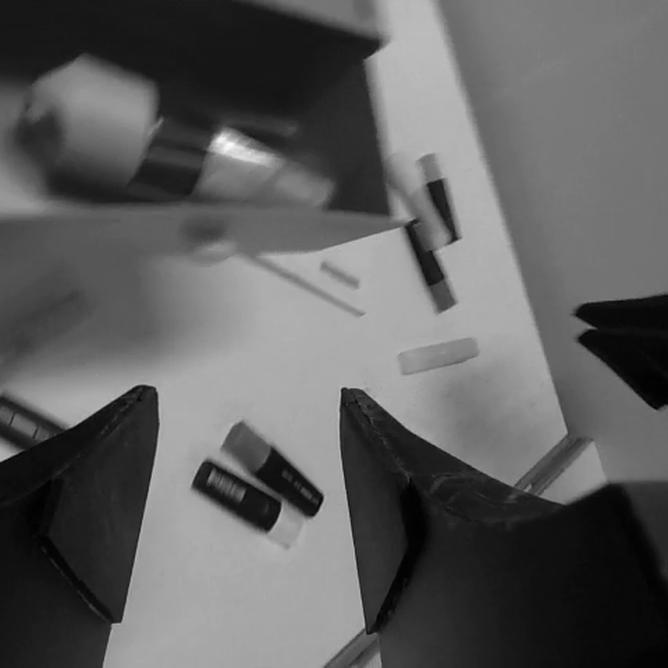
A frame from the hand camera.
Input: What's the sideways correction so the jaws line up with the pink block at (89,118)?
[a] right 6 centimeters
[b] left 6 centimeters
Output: b
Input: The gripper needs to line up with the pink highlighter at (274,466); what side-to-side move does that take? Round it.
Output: right 1 centimeter
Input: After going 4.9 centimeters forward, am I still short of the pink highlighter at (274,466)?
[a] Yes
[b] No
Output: a
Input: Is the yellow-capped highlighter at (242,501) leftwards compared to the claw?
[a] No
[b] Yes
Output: b
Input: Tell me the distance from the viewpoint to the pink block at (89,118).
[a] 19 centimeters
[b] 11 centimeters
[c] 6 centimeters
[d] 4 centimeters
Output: a
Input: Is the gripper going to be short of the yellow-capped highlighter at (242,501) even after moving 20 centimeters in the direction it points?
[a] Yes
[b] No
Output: b
